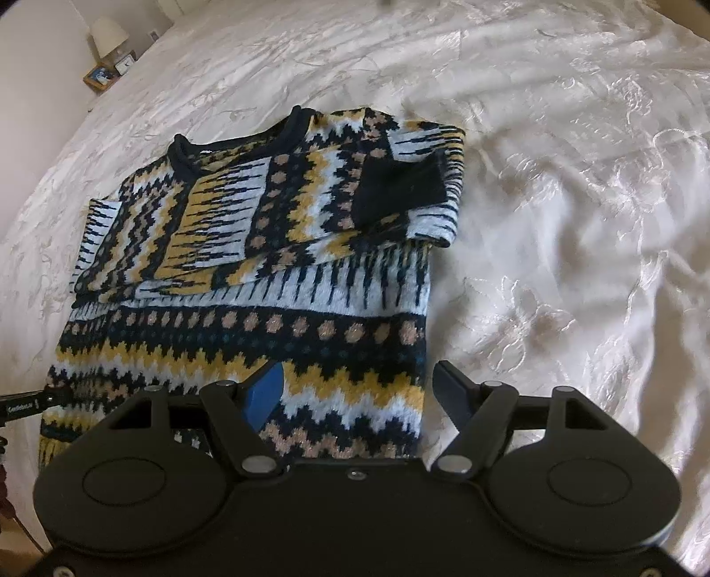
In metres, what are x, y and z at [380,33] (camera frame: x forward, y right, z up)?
(0.362, 0.031, 0.371)

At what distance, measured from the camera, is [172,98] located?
0.455 metres

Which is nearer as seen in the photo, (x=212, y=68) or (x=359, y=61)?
(x=359, y=61)

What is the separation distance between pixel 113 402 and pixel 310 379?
0.178 m

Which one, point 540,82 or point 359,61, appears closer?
point 540,82

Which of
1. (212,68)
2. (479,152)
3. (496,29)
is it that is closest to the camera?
(479,152)

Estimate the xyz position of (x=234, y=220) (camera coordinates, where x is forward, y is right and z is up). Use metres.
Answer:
(0.244, -0.099, 0.058)

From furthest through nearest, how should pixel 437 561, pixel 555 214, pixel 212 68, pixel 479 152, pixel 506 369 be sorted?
pixel 212 68 > pixel 479 152 > pixel 555 214 > pixel 506 369 > pixel 437 561

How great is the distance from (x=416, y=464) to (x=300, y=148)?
26.8 centimetres

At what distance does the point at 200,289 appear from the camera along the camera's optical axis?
225 mm

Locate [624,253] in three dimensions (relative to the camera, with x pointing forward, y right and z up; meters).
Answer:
(0.158, 0.169, 0.026)

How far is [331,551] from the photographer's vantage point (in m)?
0.037

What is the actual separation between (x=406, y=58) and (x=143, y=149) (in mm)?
391

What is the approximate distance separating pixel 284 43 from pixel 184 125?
0.229 meters

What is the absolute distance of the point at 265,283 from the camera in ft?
0.702

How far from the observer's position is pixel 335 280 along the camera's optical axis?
203mm

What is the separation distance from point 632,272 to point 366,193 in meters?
0.187

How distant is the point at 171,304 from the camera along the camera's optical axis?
230 mm

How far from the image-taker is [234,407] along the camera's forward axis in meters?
0.078

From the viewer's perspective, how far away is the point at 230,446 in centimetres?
6.0

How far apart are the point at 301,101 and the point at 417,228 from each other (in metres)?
0.242

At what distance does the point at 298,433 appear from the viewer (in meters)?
0.171

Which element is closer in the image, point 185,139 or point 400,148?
point 400,148
